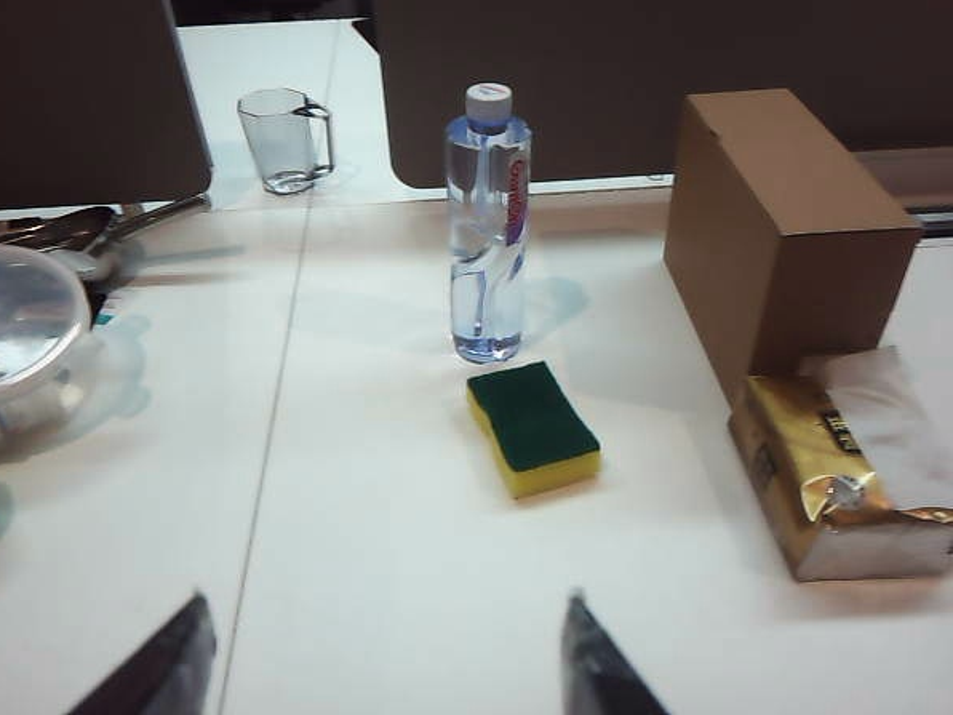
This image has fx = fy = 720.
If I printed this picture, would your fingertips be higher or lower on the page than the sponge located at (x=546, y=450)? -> The fingertips are lower in the picture.
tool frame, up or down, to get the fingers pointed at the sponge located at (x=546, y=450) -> In the tool frame, the vertical direction toward the sponge located at (x=546, y=450) is down.
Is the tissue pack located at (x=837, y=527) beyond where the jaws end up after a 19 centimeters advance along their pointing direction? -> Yes
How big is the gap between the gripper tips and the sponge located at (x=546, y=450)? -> The Euclidean distance from the gripper fingertips to the sponge located at (x=546, y=450) is 43.7 centimeters.
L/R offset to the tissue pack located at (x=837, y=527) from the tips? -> To line the gripper up with the tissue pack located at (x=837, y=527), it needs to move 23.5 centimeters right.
